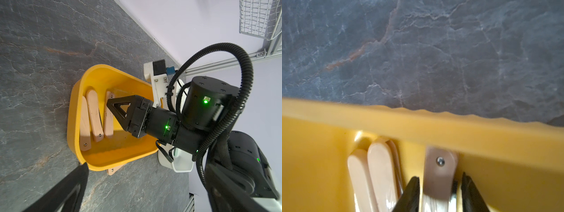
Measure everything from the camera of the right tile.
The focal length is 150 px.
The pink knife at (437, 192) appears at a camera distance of 8.7 centimetres.
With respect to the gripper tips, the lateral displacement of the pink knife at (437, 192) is 0.1 centimetres left.
